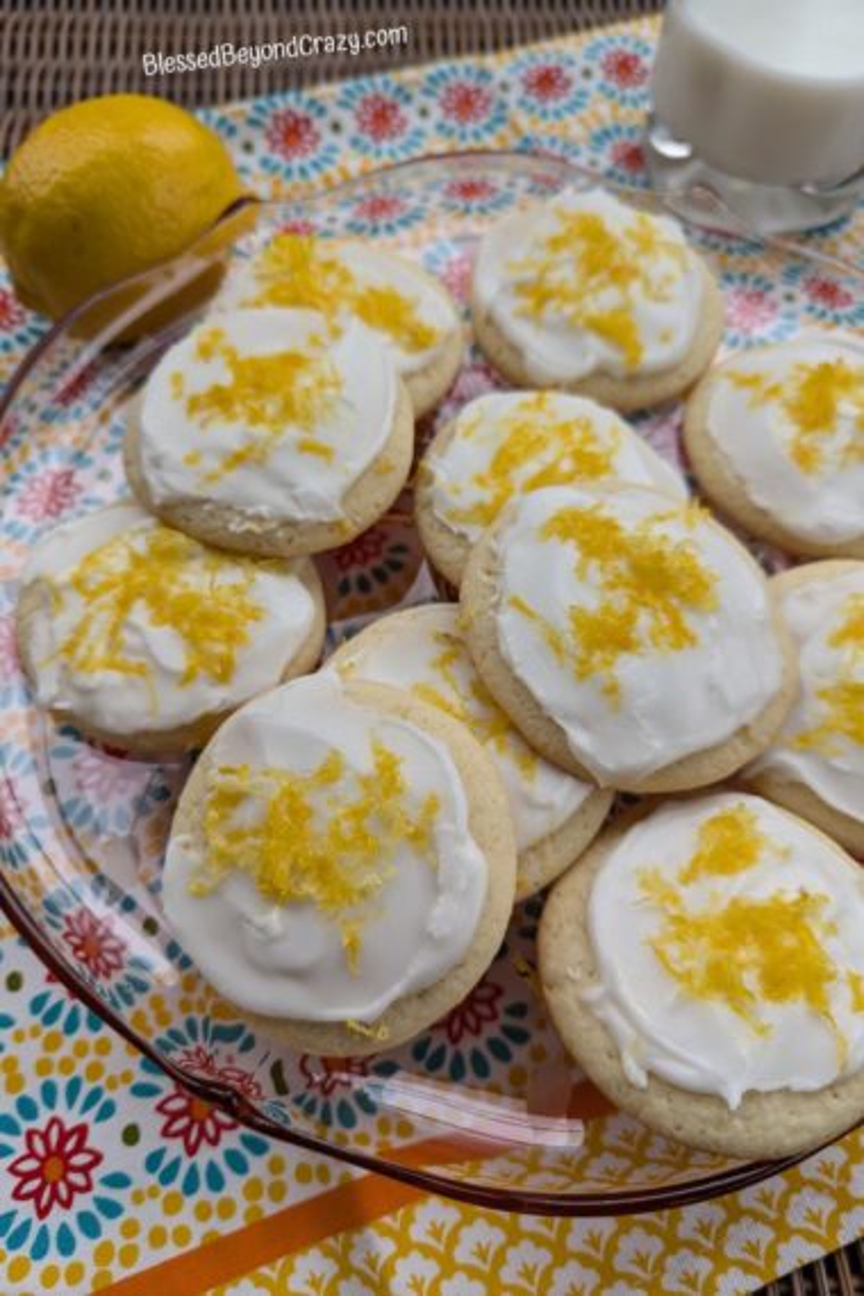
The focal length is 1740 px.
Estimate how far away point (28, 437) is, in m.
0.388
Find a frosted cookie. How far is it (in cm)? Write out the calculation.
Pixel: (342, 862)
Opposite edges: (333, 671), (346, 1053)
Size in pixels = sqrt((346 - 333)^2 + (1053 - 671)^2) = 382 px
Physical size ≈ 6.9 cm
Depth = focal length * physical size / size in pixels = 1740 * 6.9 / 382 = 31.4 cm
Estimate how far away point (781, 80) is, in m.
0.432
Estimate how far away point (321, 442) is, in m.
0.354
